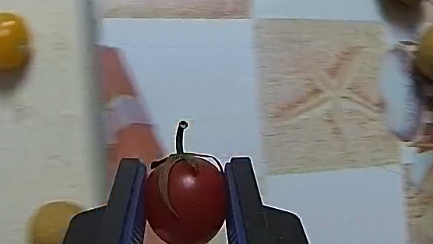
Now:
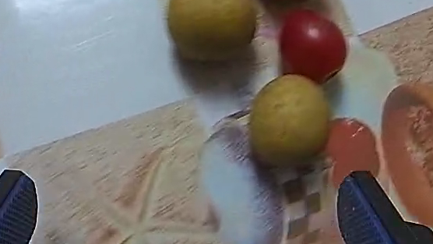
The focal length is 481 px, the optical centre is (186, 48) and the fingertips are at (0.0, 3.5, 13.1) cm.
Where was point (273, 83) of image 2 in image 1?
out of view
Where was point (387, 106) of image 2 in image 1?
out of view
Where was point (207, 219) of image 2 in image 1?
[377, 102]
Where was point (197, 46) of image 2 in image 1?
out of view
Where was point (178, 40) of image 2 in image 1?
out of view
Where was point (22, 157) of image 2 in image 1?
[265, 22]
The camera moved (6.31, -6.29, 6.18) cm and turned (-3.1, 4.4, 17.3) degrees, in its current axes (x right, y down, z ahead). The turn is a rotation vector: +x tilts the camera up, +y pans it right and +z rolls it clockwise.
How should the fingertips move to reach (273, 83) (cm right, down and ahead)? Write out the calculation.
Same point in image 1: out of view, so can't triangulate
Depth by eye ≈ 13.7 cm
Right of the camera = (x − centre x) × depth / focal length = (273 − 186) × 13.7 / 481 = 2.5 cm
Down from the camera = (y − centre y) × depth / focal length = (83 − 48) × 13.7 / 481 = 1.0 cm
From the fingertips = (right, down, depth) − fingertips = (2.5, 1.0, 13.7) − (0.0, 3.5, 13.1) = (2.5, -2.5, 0.6) cm
Between the fingers? no
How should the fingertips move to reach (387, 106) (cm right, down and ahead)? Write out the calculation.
Same point in image 1: out of view, so can't triangulate
Depth by eye ≈ 15.7 cm
Right of the camera ≈ 7.0 cm
Down from the camera ≈ 2.0 cm
From the fingertips = (right, down, depth) − fingertips = (7.0, 2.0, 15.7) − (0.0, 3.5, 13.1) = (7.0, -1.5, 2.6) cm
Between the fingers? no
